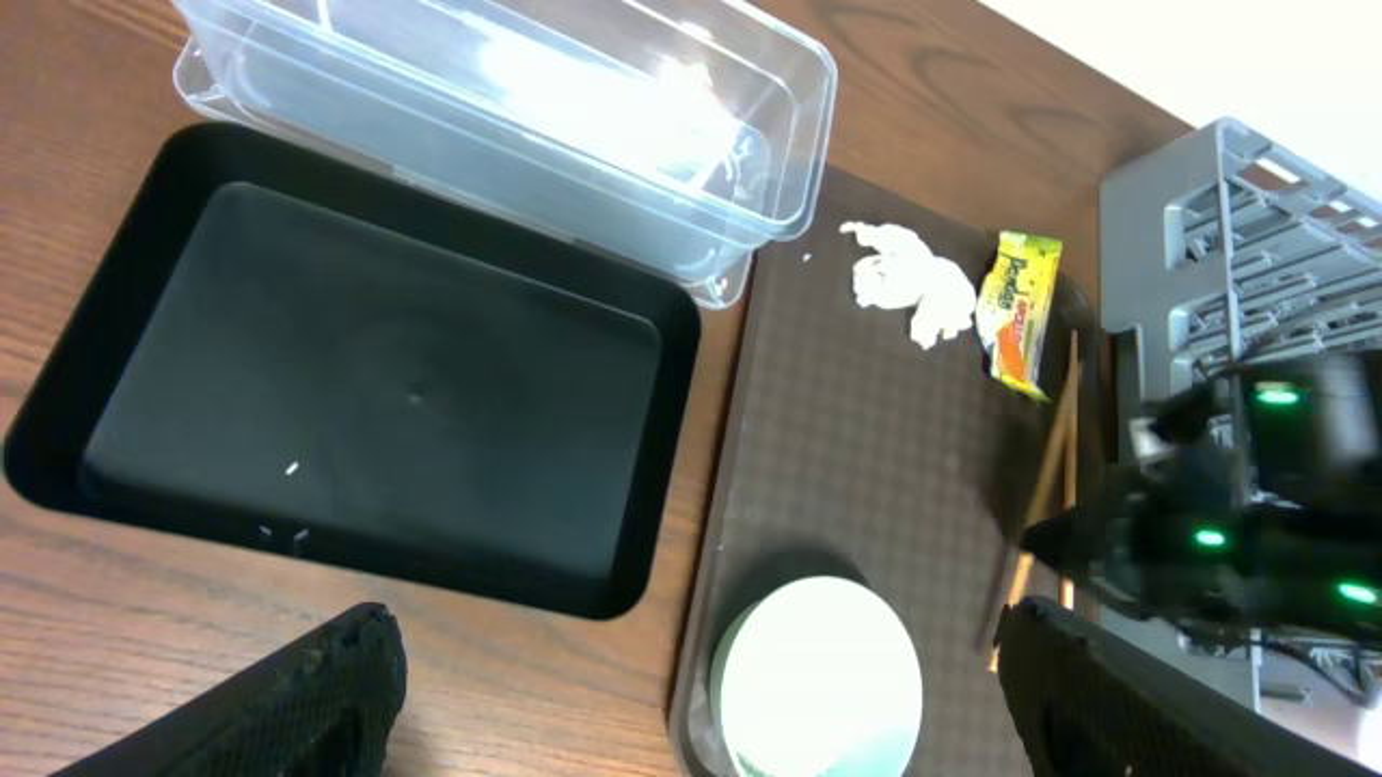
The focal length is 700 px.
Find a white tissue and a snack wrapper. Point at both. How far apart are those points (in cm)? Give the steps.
White tissue: pixel (903, 277), depth ≈ 49.5 cm
Snack wrapper: pixel (1020, 283), depth ≈ 52.0 cm
Difference across the image ≈ 9.5 cm
Depth difference = 52.0 - 49.5 = 2.5 cm
Straight-line distance = √(difference across the image² + depth difference²) = √(9.5² + 2.5²) = 9.8 cm
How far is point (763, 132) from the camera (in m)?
0.459
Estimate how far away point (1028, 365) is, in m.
0.515
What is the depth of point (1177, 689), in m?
0.066
